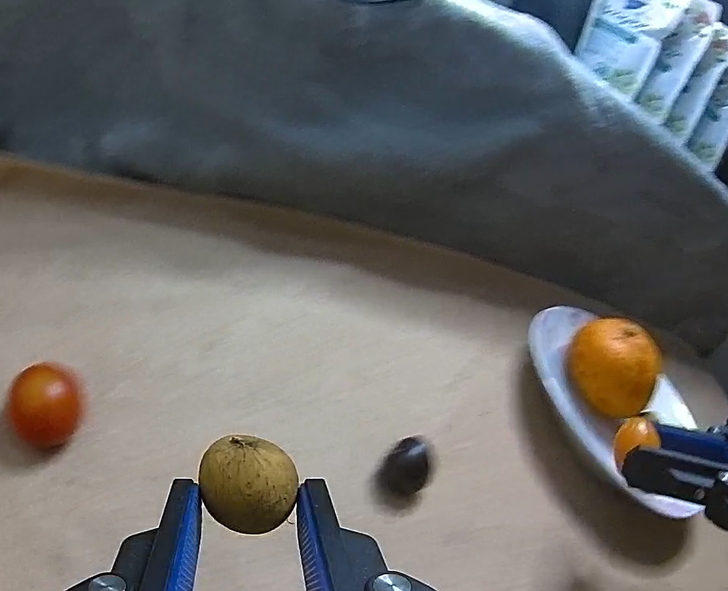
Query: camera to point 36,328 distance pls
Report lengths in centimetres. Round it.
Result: around 19 cm
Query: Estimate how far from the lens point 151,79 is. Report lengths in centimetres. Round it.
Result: around 26 cm
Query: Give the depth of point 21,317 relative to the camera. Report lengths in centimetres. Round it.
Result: around 19 cm
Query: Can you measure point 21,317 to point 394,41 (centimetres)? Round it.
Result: around 25 cm
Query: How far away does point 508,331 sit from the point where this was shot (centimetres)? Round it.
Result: around 34 cm
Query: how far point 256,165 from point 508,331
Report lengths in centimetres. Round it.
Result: around 20 cm
